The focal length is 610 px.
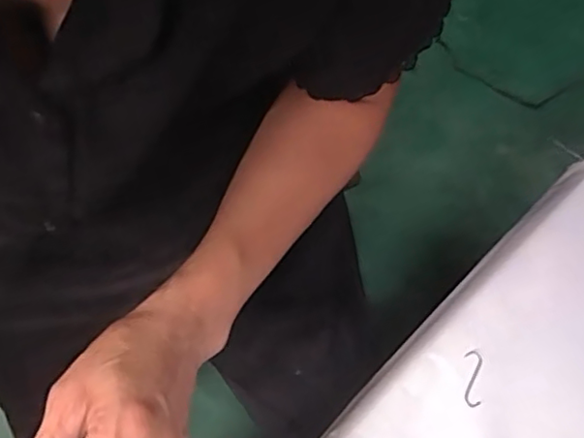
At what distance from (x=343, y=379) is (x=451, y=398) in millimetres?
151

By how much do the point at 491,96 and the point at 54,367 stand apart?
117.6 centimetres

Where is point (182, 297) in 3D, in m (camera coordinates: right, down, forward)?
(-0.057, 0.041, 0.321)

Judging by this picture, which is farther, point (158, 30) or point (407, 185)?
point (407, 185)

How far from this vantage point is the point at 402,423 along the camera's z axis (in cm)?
40.4

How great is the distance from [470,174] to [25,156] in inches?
46.53

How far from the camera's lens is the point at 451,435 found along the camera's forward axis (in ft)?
1.311

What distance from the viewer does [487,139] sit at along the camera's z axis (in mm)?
1385

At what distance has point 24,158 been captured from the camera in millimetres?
299

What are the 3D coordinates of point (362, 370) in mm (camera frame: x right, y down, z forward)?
(66, 142, 571)

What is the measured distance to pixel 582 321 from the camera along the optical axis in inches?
17.05

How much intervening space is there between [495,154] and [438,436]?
1062mm

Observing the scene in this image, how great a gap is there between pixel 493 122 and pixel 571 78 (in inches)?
9.43

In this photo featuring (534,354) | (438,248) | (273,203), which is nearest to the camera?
(273,203)

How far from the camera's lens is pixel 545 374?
416mm

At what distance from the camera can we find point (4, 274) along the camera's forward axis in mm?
468

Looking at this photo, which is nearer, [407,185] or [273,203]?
[273,203]

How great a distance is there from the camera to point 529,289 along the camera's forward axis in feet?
1.443

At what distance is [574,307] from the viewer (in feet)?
1.430

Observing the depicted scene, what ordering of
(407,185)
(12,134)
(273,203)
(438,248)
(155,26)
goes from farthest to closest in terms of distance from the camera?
(407,185)
(438,248)
(273,203)
(12,134)
(155,26)

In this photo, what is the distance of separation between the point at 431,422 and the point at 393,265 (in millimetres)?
856

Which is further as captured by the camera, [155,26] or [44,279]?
[44,279]

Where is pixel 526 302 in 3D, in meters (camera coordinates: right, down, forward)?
(0.167, 0.060, 0.436)
